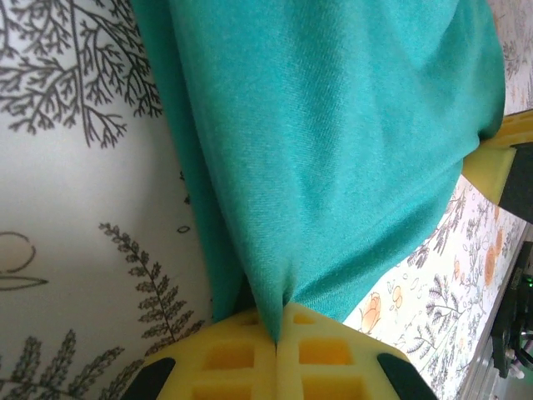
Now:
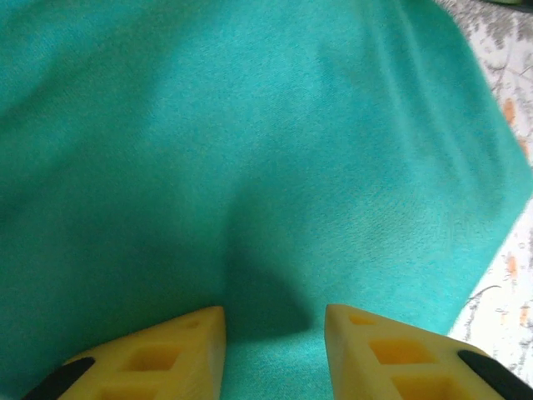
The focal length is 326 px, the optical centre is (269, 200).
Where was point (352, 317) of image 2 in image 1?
on the gripper
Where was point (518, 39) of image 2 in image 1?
out of view
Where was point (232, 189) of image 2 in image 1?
out of view
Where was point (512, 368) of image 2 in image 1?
[472, 224]
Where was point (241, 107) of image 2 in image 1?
out of view
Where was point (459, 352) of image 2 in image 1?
on the gripper
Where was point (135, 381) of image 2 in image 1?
on the gripper
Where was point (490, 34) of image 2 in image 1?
out of view
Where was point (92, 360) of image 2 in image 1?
on the gripper
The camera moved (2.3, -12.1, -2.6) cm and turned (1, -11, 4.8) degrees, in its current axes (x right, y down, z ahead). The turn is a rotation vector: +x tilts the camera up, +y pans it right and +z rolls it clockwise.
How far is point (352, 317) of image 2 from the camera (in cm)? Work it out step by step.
Same point in image 1: it moves with the camera, so can't triangulate
Depth by eye: about 8.1 cm
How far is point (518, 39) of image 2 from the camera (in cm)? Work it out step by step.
Same point in image 1: out of view, so can't triangulate
Depth by eye: about 26.2 cm
